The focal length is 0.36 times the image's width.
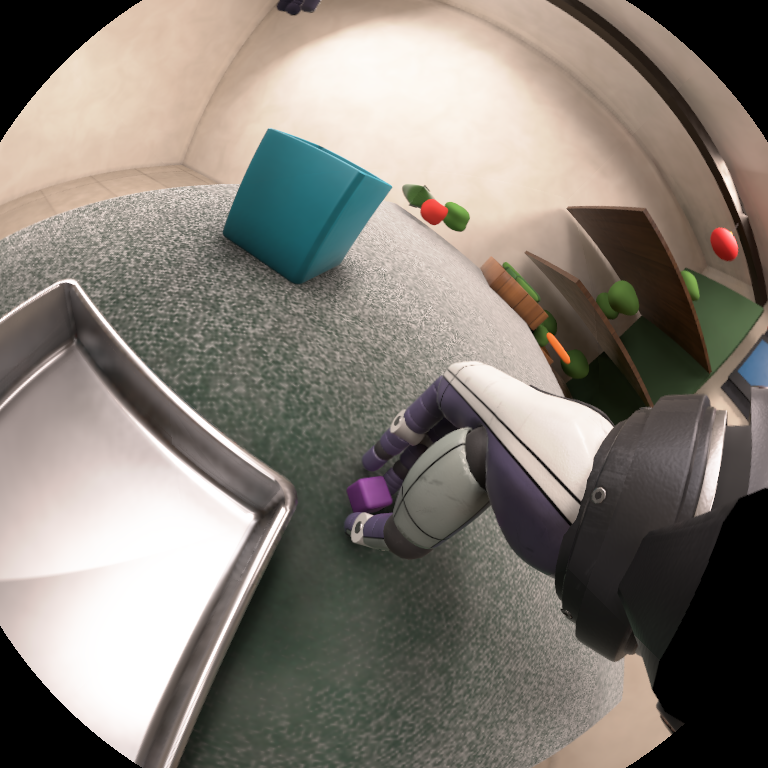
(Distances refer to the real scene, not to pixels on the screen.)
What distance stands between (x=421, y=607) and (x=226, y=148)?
373.2 centimetres

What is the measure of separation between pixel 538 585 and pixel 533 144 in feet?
9.063

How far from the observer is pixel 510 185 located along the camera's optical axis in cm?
171.0

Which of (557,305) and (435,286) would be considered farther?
(557,305)

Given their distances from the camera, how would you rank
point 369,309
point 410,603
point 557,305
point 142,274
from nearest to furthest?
point 410,603 → point 142,274 → point 369,309 → point 557,305

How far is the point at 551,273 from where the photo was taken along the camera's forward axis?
157.6cm

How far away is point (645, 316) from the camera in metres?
1.754

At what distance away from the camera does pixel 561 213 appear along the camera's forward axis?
170.3cm

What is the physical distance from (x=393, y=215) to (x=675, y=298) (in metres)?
1.850

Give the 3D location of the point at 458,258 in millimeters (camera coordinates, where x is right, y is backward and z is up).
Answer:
(406, -1347, 684)

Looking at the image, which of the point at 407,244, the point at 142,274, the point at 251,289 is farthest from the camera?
the point at 407,244

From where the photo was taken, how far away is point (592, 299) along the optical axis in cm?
107.2

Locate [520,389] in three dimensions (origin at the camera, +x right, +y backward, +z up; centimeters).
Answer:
(4.5, -8.2, -0.2)

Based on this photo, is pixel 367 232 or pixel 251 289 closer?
pixel 251 289

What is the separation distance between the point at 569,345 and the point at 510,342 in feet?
7.384

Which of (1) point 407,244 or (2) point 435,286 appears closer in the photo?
(2) point 435,286

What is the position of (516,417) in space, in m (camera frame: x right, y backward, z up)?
(0.036, -0.068, -0.009)

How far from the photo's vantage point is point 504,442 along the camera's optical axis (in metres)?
0.066

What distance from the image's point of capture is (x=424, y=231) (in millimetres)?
1308

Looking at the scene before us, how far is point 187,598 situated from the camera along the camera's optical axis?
71mm

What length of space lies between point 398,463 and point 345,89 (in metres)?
3.029

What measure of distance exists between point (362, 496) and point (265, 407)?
84mm

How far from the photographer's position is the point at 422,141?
1.662 metres
